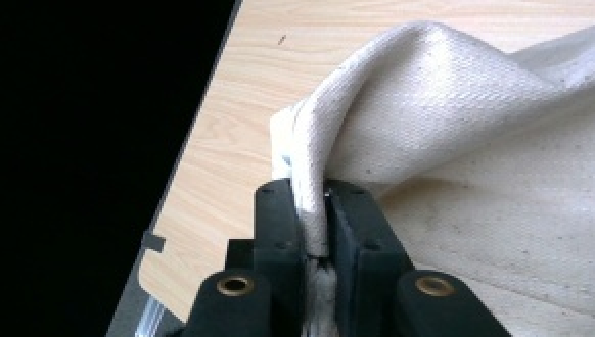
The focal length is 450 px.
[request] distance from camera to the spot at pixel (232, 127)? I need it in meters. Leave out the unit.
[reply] 0.582
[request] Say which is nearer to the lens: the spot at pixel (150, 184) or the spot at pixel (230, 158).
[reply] spot at pixel (230, 158)
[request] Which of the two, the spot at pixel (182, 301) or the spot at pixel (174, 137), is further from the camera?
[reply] spot at pixel (174, 137)
